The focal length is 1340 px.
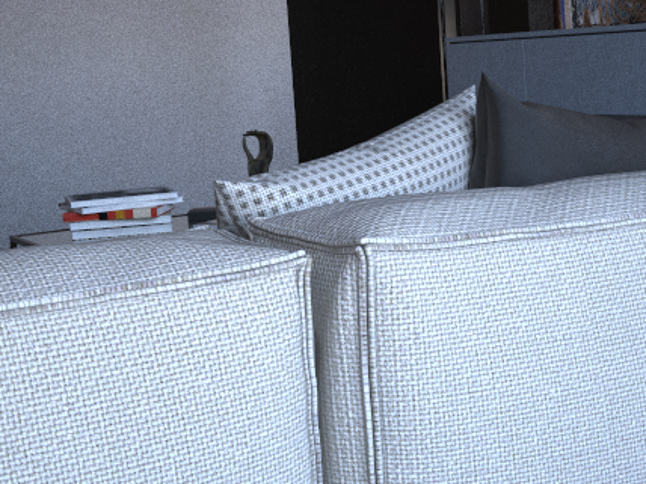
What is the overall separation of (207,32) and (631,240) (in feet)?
17.9

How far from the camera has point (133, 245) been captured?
126 cm

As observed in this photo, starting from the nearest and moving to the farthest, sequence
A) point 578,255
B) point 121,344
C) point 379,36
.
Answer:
point 121,344
point 578,255
point 379,36

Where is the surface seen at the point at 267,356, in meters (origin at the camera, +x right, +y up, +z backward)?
(-0.05, -0.10, -1.22)

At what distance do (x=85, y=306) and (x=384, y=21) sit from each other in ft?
26.3

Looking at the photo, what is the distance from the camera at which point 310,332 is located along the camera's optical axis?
125 cm

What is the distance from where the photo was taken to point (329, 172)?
5.22 ft

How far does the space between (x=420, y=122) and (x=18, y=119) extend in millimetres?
4831

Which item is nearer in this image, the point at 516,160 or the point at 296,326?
the point at 296,326

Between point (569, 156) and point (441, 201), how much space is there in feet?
1.25

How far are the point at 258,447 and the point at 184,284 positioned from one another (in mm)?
163

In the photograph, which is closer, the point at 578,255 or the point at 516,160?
the point at 578,255

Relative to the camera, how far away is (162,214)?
3310 millimetres

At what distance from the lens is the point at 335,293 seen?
4.22ft

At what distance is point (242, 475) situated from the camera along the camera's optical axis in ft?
3.95

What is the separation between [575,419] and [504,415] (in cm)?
8

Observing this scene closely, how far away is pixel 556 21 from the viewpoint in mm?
7607

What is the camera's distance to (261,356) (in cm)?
122

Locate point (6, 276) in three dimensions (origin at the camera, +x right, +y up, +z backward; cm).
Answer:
(-28, -3, -117)

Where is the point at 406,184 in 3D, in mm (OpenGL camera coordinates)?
(103, 71, -1646)

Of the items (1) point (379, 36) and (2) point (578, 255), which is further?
(1) point (379, 36)

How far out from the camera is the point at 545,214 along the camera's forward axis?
1405mm

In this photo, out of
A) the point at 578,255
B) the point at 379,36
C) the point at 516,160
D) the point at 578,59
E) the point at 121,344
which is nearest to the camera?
the point at 121,344
